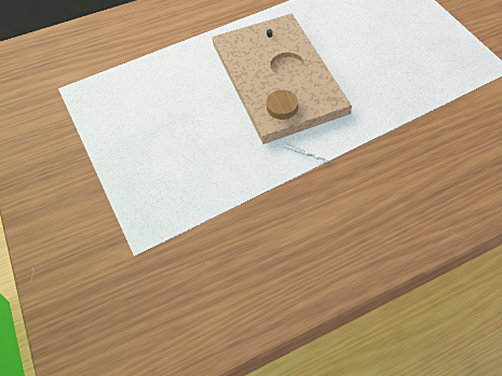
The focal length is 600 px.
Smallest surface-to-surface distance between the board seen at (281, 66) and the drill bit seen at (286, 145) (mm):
11 mm
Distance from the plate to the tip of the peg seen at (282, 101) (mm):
10 mm
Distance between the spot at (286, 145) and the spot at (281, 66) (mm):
118 mm
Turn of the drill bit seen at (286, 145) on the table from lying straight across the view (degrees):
26°
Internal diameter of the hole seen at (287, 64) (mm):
41 mm
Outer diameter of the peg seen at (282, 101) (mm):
35 mm
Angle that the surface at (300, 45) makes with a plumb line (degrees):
90°
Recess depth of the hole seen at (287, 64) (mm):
8 mm
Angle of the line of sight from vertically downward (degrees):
33°
